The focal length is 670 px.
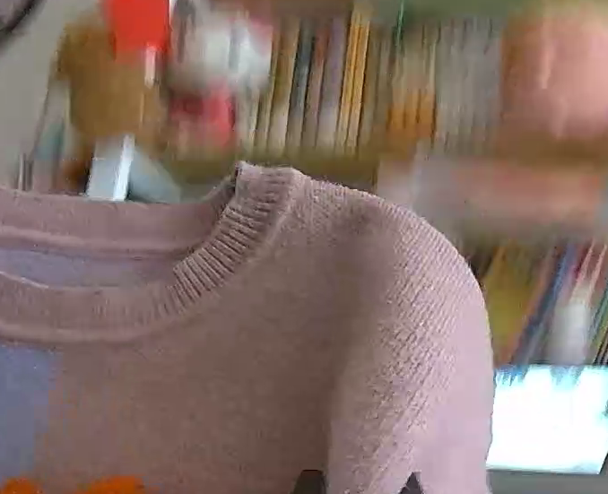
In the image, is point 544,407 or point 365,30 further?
point 365,30

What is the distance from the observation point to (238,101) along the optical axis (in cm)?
77.2

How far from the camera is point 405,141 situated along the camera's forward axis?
0.648 m

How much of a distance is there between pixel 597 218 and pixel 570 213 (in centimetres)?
3.4

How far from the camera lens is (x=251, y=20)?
78.3 centimetres

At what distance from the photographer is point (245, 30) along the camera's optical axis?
76.8 centimetres

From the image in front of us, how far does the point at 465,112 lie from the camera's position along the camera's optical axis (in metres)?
0.750

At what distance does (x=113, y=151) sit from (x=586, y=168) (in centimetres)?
49.4

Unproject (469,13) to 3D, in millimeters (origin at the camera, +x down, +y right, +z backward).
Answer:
(-302, 203, -799)

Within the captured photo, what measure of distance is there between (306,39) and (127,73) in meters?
0.242

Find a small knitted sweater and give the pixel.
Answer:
(164, 377)

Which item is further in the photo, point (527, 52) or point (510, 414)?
point (527, 52)

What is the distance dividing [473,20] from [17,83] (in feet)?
2.943

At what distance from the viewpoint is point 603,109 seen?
583mm

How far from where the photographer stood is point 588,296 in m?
0.614

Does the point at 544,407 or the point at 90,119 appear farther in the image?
the point at 90,119

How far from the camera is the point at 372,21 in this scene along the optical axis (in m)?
0.822

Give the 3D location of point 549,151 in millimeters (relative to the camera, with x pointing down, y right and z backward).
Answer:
(-94, 228, -598)
